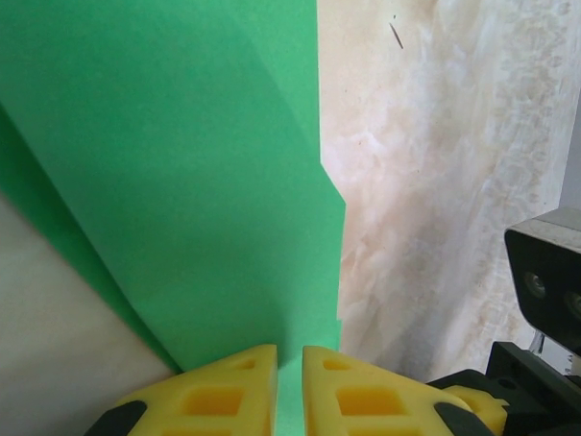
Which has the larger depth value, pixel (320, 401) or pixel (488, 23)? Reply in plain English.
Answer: It would be pixel (488, 23).
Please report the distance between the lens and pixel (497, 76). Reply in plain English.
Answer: 0.194 m, roughly.
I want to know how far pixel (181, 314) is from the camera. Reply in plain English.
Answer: Roughly 0.074 m from the viewpoint.
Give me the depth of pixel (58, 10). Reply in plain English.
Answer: 0.050 m.
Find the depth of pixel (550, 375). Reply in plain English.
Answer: I'd estimate 0.129 m.
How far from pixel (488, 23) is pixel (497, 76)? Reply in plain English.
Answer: Approximately 0.033 m.
